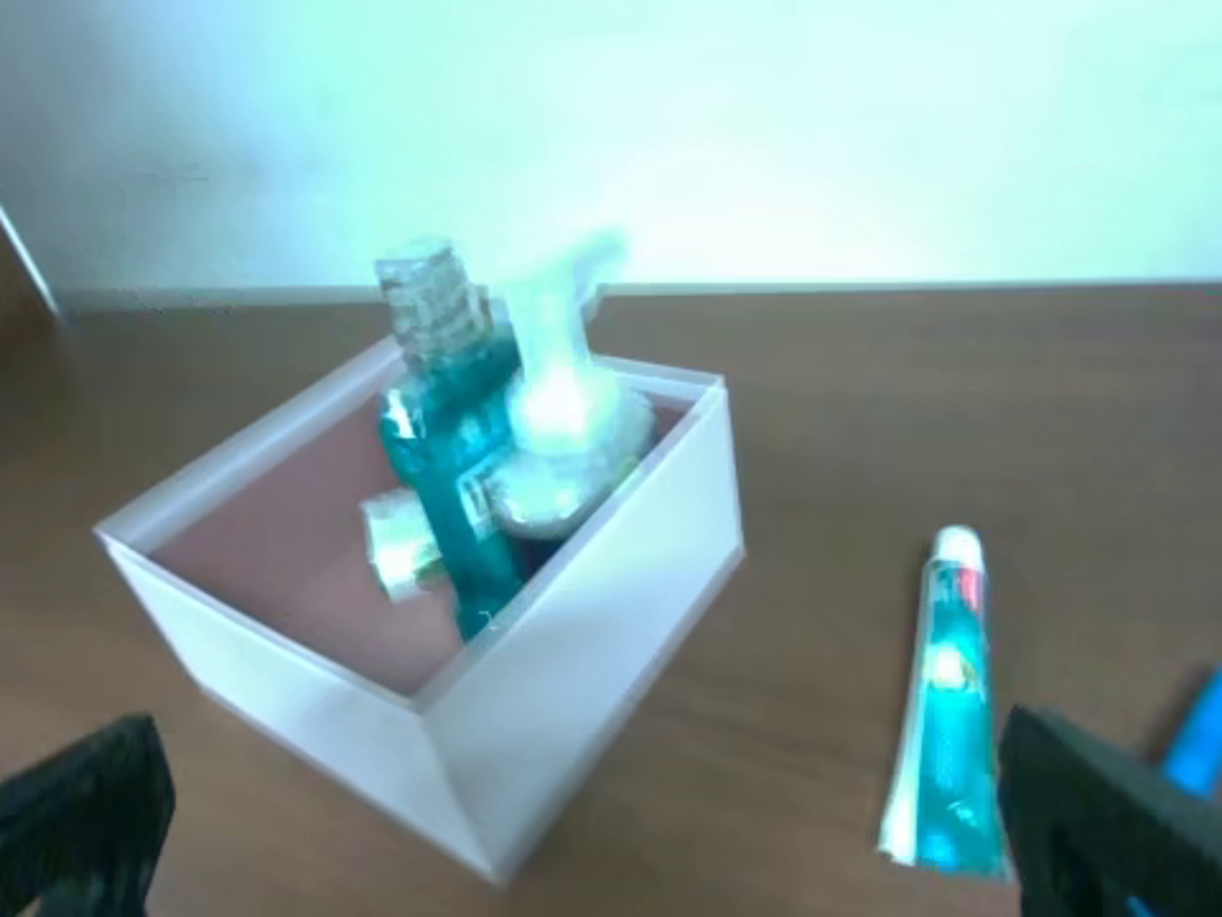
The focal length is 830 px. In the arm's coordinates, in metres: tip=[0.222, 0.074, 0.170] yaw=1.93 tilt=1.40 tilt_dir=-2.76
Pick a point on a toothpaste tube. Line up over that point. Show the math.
Toothpaste tube: pixel (943, 826)
Where the gripper would land: below the image
Offset right in the image ≈ 0.090 m
Offset up in the image ≈ 0.088 m
Image right, in the arm's axes = (cos(yaw), sin(yaw)) = (cos(1.93), sin(1.93)) = (-0.352, 0.936)
Image up, in the arm's axes = (-sin(yaw), cos(yaw)) = (-0.936, -0.352)
Move = offset right × image right + offset up × image up = 0.090 × (-0.352, 0.936) + 0.088 × (-0.936, -0.352) = (-0.114, 0.053) m
New position = tip + move = (0.222, 0.074) + (-0.114, 0.053) = (0.108, 0.127) m
Length of the move = √((-0.114)² + 0.053²) = 0.126 m
Already lined up (within 0.02 m)? 0.126 ≥ 0.02, so no
